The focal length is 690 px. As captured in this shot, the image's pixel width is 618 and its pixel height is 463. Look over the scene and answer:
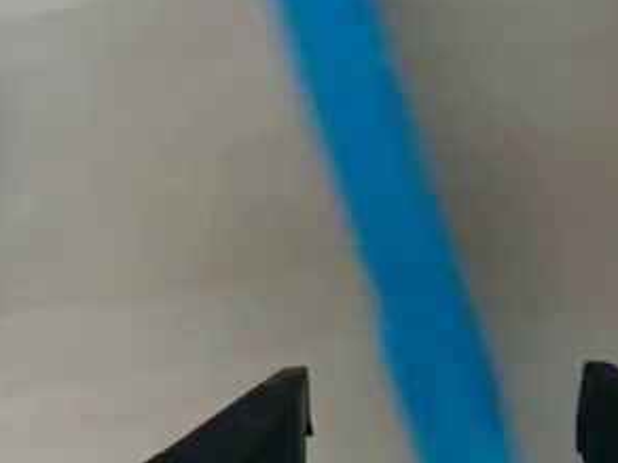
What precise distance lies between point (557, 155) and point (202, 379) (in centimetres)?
7.5

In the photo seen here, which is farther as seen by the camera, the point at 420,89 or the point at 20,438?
the point at 20,438

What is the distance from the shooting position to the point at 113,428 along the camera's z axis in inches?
5.19

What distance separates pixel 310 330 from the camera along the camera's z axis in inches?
4.87

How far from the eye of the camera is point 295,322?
0.123m

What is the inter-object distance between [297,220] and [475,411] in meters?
0.049

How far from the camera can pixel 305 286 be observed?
12.2cm

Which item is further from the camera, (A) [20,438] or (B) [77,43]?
(A) [20,438]

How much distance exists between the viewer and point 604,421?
0.294 ft

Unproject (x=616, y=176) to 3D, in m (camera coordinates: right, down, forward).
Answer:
(0.052, -0.009, 0.112)

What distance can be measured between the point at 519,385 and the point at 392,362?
2.4 cm

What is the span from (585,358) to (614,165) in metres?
0.036

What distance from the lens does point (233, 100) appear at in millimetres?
114

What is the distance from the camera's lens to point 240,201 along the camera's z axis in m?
0.118

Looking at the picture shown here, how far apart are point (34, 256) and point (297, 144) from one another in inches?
1.98

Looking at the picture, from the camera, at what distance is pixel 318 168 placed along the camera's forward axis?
11.6 cm

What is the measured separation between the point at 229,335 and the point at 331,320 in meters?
0.019

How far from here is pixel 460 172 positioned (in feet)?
0.374

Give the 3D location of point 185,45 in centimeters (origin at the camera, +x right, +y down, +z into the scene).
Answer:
(-1.9, -2.9, 11.2)

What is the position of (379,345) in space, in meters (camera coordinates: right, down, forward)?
(0.013, 0.021, 0.123)
